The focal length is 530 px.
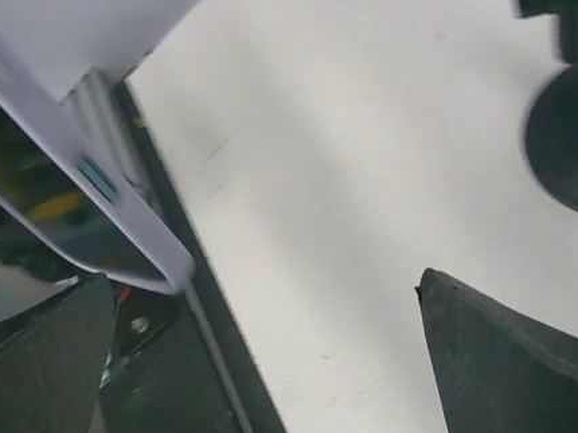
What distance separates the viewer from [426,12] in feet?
1.419

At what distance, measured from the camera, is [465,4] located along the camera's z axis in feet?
1.363

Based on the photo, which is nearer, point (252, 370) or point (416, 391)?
point (416, 391)

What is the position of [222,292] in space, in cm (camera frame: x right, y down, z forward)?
(-5.8, 6.6, 45.3)

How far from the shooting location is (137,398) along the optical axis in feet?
1.501

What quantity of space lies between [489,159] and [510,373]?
29.4cm

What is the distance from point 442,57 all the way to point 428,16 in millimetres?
44

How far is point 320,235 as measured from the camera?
41.7 cm

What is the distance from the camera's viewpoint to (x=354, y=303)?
1.253 feet

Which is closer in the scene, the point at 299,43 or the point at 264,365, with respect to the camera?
the point at 264,365

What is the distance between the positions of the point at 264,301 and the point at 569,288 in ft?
0.719

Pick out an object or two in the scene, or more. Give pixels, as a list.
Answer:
- phone [2, 147]

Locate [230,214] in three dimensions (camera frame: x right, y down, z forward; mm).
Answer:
(-53, -2, 477)

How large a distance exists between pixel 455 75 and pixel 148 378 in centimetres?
35.8

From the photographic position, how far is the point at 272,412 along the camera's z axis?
38.9cm

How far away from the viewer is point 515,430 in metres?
0.092

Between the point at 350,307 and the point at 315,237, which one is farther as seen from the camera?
the point at 315,237

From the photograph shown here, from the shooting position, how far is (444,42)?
1.360 feet
